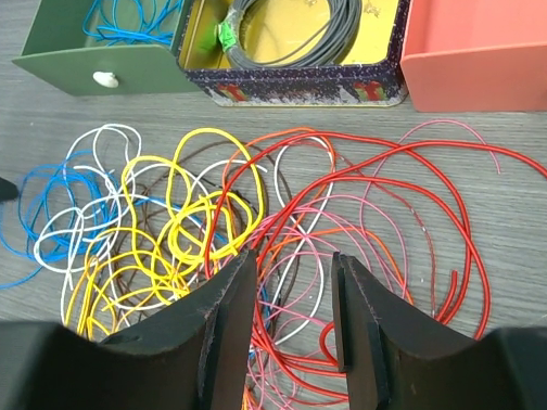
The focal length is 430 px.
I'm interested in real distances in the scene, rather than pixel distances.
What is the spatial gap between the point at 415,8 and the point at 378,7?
0.076 metres

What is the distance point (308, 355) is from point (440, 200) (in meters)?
0.133

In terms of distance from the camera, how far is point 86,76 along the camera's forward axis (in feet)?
1.337

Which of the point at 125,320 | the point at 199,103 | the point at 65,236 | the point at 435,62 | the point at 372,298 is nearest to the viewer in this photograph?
the point at 372,298

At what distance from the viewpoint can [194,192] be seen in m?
0.358

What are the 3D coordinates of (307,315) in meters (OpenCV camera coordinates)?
(0.023, 0.075, 0.287)

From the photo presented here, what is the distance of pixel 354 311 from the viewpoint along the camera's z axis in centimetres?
10.1

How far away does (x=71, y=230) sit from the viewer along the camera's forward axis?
0.386 m

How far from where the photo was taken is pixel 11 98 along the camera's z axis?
51.3cm

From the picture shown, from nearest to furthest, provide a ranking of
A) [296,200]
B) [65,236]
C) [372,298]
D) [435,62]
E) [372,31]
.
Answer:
[372,298], [435,62], [296,200], [372,31], [65,236]

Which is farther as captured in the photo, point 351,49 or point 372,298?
point 351,49

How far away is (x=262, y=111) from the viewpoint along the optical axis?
1.155 feet

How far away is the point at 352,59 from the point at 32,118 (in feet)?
1.189

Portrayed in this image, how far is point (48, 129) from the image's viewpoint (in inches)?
18.37

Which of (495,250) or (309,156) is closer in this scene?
(495,250)

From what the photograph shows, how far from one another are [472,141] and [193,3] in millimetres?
238

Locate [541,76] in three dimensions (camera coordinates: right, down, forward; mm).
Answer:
(148, -71, 225)

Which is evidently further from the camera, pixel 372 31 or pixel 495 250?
pixel 372 31

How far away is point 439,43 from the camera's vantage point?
299 mm

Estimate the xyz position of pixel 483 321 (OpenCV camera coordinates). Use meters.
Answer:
(0.123, 0.068, 0.238)

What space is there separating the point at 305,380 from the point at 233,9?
1.003ft

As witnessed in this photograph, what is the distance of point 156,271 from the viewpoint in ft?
1.151

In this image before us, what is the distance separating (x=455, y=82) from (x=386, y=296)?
195 millimetres
